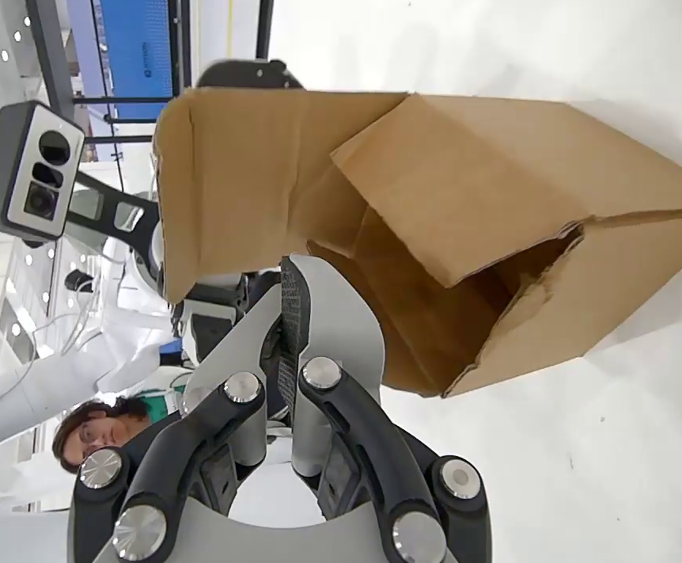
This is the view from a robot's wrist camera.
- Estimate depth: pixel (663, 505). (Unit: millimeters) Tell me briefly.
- Measured from the camera, pixel (663, 505) is 156 mm away.
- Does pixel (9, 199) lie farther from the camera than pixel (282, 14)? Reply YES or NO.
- NO.
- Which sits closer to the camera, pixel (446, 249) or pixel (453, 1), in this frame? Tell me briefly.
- Depth-wise, of pixel (446, 249) and pixel (453, 1), the nearer is pixel (446, 249).
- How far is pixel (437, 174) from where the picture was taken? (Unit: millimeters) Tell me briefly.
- Relative to the camera, pixel (437, 174) sits at a depth of 124 mm.
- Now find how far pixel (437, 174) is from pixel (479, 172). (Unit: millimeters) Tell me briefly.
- From pixel (479, 172) to pixel (437, 174) it is 13 mm.
